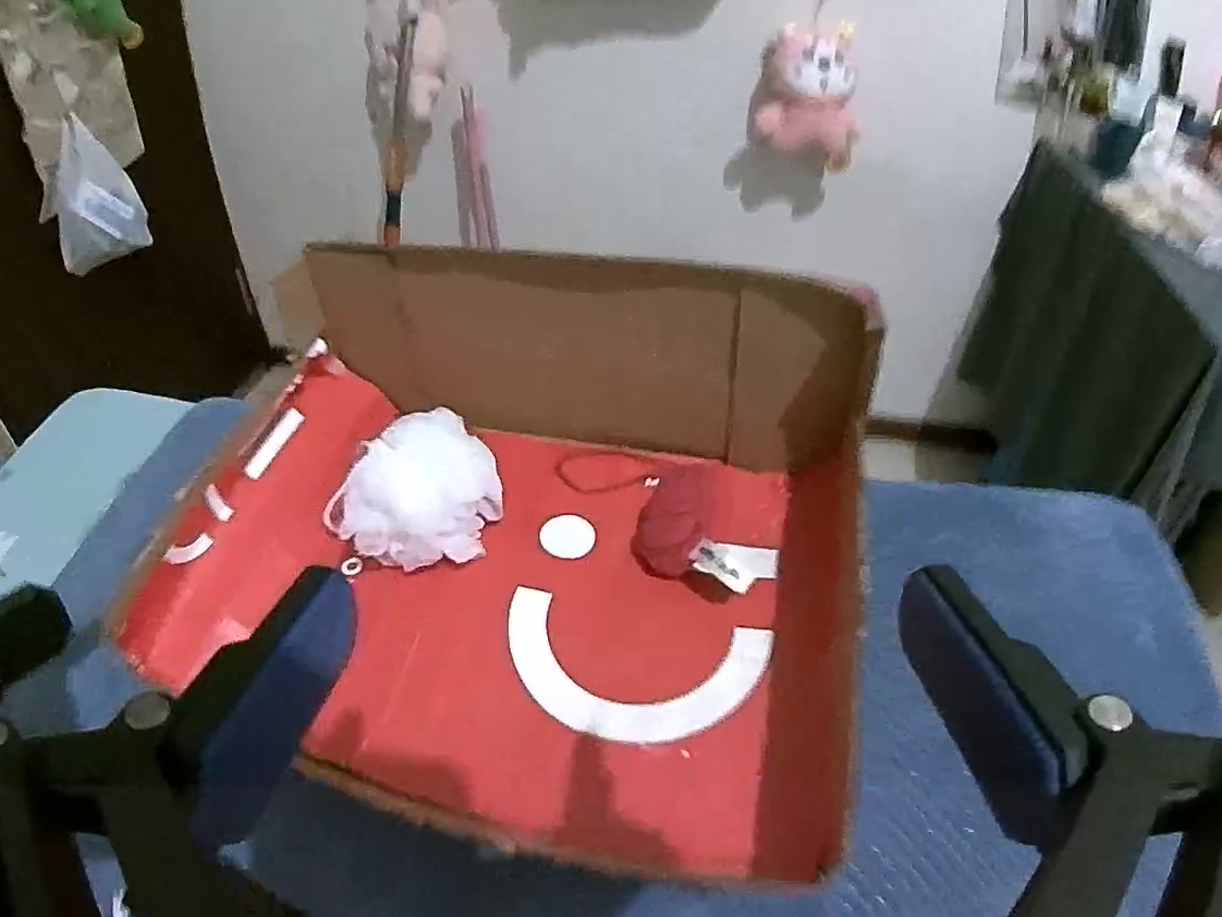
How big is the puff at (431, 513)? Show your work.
True size ≈ 8.8 cm
Opposite edges: (362, 443), (476, 558)
Apparent size = √((476 - 362)² + (558 - 443)²) = 162 px
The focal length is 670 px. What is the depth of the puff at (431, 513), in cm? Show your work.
Distance from the camera = focal length · true size / apparent size = 670 · 8.8 / 162 = 36.4 cm
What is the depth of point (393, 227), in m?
1.19
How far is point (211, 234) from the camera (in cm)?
143.8
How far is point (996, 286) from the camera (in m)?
1.15
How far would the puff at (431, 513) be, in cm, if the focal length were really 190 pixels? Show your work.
Distance from the camera = focal length · true size / apparent size = 190 · 8.8 / 162 = 10.3 cm
